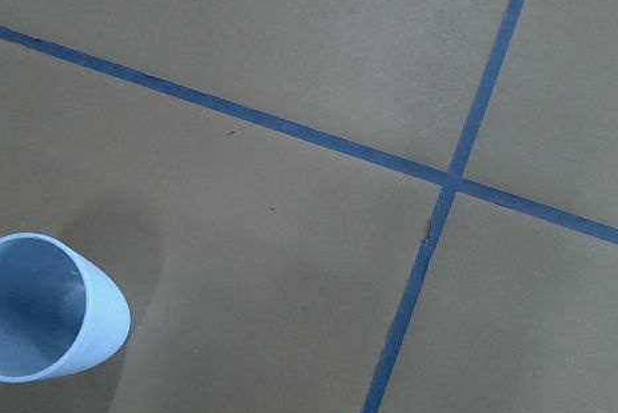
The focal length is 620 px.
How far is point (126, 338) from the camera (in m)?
0.42
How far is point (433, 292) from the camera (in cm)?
41.5
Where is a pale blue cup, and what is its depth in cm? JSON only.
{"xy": [38, 314], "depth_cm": 41.4}
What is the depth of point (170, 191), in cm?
44.2
